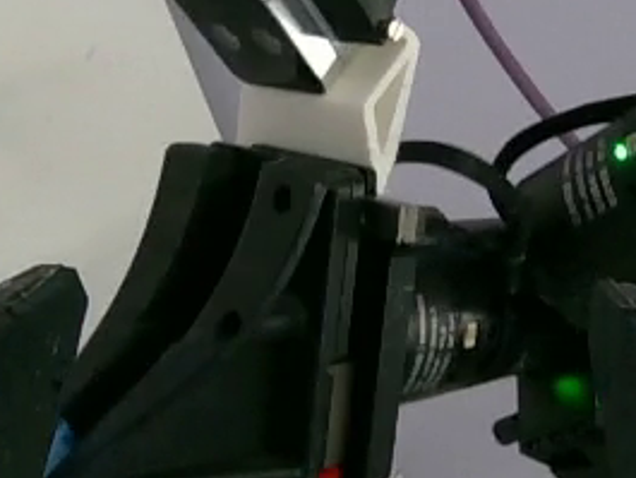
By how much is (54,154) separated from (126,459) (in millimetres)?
450

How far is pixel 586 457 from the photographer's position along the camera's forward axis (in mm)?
328

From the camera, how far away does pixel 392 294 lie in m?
0.245

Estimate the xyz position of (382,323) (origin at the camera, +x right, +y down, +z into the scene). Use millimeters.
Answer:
(17, 22, 245)

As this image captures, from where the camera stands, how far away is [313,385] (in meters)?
0.239

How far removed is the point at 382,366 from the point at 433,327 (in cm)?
2.9

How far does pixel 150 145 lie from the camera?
0.732m

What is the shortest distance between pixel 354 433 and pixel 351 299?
39mm

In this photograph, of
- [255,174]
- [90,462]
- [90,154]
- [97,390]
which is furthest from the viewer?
[90,154]

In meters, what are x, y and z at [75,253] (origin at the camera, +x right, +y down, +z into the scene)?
(-0.160, 0.009, 0.633)

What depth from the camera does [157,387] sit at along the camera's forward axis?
0.226m

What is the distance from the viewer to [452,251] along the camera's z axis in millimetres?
284

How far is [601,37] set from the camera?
71.7 cm

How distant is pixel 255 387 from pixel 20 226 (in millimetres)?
398

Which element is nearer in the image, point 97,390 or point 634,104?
point 97,390

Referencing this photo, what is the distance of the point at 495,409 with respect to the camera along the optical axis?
87.4 cm

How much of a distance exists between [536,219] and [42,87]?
17.75 inches

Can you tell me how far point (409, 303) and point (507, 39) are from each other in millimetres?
541

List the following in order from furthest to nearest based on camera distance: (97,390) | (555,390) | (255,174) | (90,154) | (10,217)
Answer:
1. (90,154)
2. (10,217)
3. (555,390)
4. (255,174)
5. (97,390)

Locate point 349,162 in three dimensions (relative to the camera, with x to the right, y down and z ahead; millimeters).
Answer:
(8, -20, 249)

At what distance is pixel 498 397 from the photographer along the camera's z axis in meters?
0.869

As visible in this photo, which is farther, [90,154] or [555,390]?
[90,154]

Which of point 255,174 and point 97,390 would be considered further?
point 255,174
